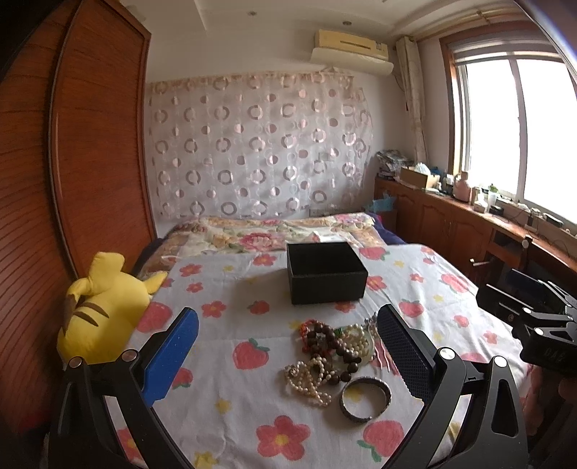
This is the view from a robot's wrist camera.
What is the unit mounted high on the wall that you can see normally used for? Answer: It is an air conditioner, used for cooling the room.
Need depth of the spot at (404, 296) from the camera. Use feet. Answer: 1.2 feet
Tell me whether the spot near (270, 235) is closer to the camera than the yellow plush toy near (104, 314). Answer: no
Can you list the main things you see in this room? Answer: Bed, black box, jewelry, plush toy, air conditioner, window
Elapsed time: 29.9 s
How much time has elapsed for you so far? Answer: 29.9 s
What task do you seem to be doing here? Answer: Sorting jewelry on a bed
